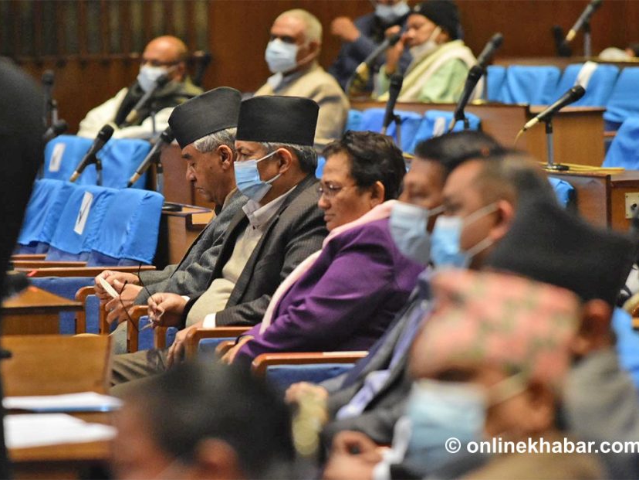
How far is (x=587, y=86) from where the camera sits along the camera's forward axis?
619 inches

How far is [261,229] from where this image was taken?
8.86 metres

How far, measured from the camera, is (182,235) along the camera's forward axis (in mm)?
11190

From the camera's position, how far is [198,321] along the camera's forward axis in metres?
8.76

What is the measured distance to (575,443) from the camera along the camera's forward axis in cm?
364

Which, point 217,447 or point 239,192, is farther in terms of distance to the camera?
point 239,192

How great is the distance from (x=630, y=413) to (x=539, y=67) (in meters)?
13.0

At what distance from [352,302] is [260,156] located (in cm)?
178

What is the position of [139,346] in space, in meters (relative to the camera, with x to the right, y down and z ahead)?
(-0.67, 0.40, 10.24)

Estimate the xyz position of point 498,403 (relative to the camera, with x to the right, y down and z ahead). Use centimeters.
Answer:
(22, 20, 345)

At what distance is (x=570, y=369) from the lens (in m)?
3.91

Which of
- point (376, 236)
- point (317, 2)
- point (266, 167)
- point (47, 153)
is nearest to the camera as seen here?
point (376, 236)

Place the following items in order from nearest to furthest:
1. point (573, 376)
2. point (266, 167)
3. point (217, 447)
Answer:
point (217, 447) < point (573, 376) < point (266, 167)

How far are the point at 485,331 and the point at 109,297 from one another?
6.35m

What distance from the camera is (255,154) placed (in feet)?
29.1

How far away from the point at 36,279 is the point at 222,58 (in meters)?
12.2

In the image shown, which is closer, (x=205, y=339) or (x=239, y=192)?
(x=205, y=339)

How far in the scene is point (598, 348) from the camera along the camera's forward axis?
416 cm

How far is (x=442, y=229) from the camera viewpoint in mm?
5362

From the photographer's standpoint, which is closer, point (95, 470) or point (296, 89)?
point (95, 470)

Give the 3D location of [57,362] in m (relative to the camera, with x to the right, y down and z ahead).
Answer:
(-0.58, 0.27, 6.11)

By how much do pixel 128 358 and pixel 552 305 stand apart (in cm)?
535

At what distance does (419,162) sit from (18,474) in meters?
1.70
